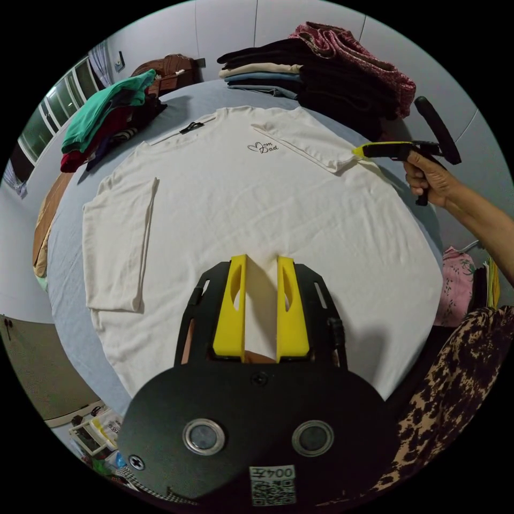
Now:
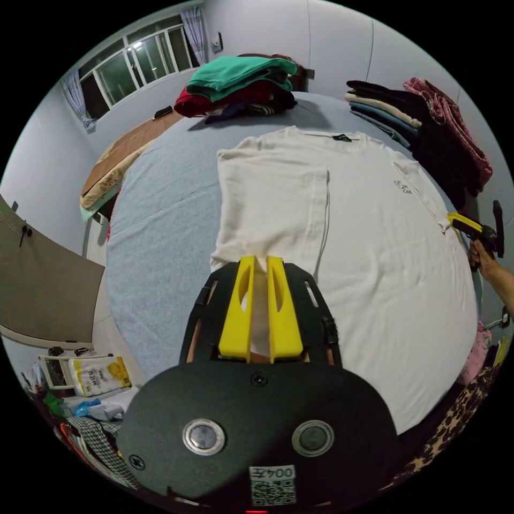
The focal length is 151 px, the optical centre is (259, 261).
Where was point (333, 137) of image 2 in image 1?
[181, 132]
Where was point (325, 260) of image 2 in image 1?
[144, 284]
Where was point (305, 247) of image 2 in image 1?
[128, 278]
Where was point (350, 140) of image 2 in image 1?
[203, 124]
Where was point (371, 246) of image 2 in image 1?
[190, 248]
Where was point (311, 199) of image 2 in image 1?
[134, 225]
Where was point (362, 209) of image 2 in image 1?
[184, 207]
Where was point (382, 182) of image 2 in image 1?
[225, 156]
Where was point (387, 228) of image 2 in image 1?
[218, 213]
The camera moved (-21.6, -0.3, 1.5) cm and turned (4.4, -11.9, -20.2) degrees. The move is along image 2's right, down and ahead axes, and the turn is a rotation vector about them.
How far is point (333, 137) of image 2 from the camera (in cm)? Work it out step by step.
Match in image 1: (181, 132)
Lens distortion: too large to triangulate
Depth ≈ 29.4 cm
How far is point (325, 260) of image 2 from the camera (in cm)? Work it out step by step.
Match in image 1: (144, 284)
Lens distortion: too large to triangulate
Depth ≈ 19.0 cm
